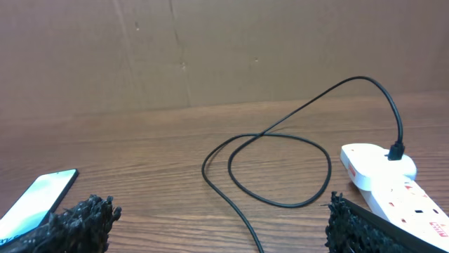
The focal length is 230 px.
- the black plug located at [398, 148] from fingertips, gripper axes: right by 21.0 cm / down by 6.7 cm / forward by 16.5 cm
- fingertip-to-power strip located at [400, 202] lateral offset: right by 20.7 cm
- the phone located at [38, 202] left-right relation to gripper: left
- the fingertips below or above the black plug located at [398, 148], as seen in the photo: below
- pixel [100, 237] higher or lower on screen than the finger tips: lower
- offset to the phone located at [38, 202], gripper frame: left by 30.0 cm / down by 19.5 cm / forward by 20.6 cm
